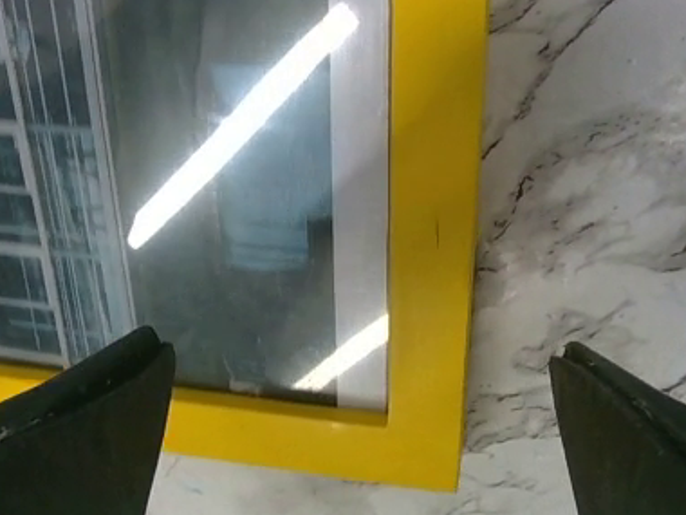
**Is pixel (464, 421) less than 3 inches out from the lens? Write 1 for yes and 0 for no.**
0

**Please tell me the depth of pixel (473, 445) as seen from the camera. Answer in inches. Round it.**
8 inches

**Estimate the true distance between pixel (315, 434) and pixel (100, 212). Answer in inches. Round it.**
4 inches

